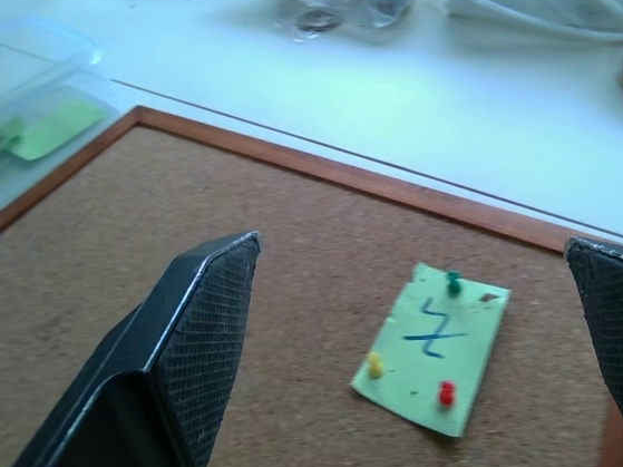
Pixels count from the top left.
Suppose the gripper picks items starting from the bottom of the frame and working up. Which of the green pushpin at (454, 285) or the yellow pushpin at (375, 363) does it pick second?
The green pushpin.

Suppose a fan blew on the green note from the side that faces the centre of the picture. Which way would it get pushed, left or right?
Right.

